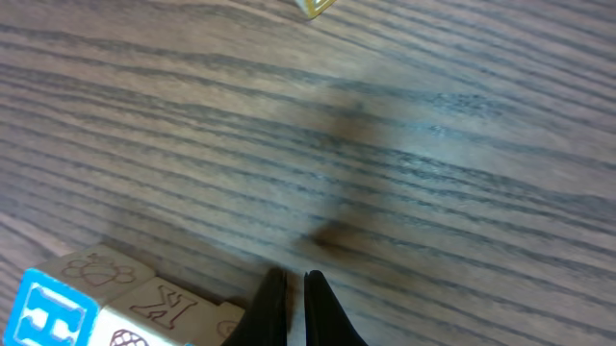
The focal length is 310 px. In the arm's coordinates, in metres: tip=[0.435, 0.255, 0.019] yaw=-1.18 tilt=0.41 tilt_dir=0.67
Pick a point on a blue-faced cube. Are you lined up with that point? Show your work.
Blue-faced cube: at (71, 284)
Where the gripper would land: (313, 260)
Gap right in the image ~ -0.078 m
Gap up in the image ~ -0.003 m
Image right, in the arm's axes = (cos(yaw), sin(yaw)) = (cos(-1.18), sin(-1.18)) = (0.381, -0.925)
Image up, in the arm's axes = (-sin(yaw), cos(yaw)) = (0.925, 0.381)
Move = gap right * image right + gap up * image up = -0.078 * (0.381, -0.925) + (-0.003) * (0.925, 0.381) = (-0.032, 0.071) m
New position = tip + move = (0.435, 0.255) + (-0.032, 0.071) = (0.403, 0.326) m
Length of the move = sqrt((-0.032)**2 + 0.071**2) = 0.078 m
Lined up (within 0.02 m)? 0.078 >= 0.02, so no
